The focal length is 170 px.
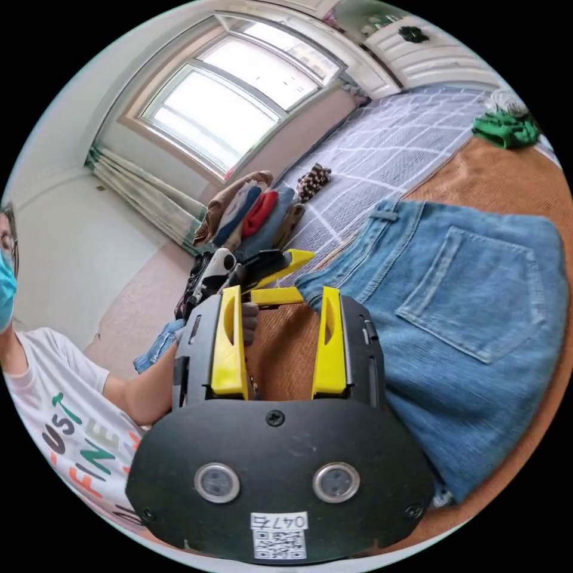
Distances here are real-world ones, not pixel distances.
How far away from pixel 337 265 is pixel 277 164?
150.2 cm

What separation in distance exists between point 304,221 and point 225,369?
1.782 ft

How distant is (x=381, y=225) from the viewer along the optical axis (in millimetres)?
247

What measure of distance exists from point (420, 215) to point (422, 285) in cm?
12.0

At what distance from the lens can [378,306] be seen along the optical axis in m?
0.20

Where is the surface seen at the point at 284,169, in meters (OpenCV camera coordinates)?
(-0.039, -1.110, 1.307)

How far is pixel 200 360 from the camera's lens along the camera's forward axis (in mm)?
66

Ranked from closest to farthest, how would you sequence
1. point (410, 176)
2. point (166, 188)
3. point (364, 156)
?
point (410, 176), point (364, 156), point (166, 188)

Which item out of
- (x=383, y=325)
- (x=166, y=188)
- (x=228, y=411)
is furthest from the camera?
(x=166, y=188)

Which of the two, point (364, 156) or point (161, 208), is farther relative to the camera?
point (161, 208)

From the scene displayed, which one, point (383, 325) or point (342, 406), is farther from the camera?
point (383, 325)

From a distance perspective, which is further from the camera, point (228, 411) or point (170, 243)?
point (170, 243)

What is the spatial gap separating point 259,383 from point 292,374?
83 millimetres

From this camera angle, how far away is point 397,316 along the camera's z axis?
0.17 metres

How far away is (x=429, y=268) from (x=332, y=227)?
0.28 m

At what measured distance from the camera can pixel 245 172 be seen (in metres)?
1.30

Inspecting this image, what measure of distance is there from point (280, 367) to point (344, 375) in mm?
231

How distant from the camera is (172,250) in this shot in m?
1.56

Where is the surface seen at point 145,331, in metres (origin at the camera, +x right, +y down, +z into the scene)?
(-1.136, 0.322, 1.022)

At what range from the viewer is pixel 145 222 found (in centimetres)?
136.1

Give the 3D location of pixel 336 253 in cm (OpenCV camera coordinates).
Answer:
(9.9, -7.7, 33.3)

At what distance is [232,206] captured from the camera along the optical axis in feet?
1.43

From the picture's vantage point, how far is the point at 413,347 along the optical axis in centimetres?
13.7
